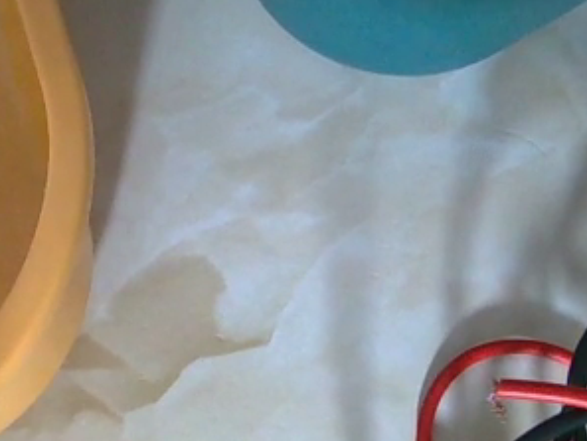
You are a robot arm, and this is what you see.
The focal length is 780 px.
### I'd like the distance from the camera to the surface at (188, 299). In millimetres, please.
171 mm

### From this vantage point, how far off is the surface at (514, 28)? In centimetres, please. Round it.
17 cm

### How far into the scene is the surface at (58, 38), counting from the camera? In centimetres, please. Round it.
12 cm

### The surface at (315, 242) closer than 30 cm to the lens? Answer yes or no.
Yes

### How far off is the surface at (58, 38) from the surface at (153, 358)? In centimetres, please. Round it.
8 cm

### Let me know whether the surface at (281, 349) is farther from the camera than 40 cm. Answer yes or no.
No

